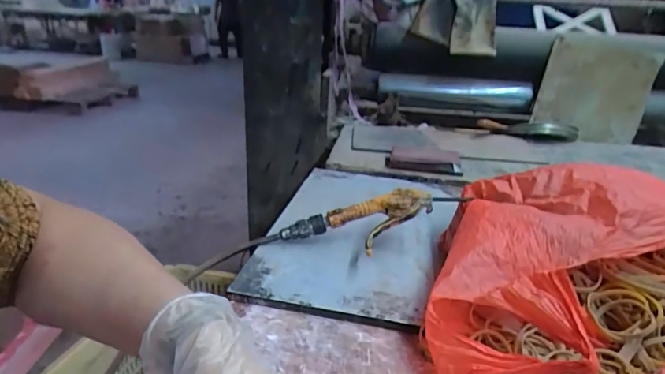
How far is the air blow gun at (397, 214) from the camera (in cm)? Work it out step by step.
Edge pixels: (278, 236), (472, 198)
True size ≈ 24.3 cm
Apparent size = sqrt((472 - 278)^2 + (236 - 198)^2) = 198 px
Focal length ≈ 460 px
Depth = focal length * true size / apparent size = 460 * 24.3 / 198 = 56.5 cm
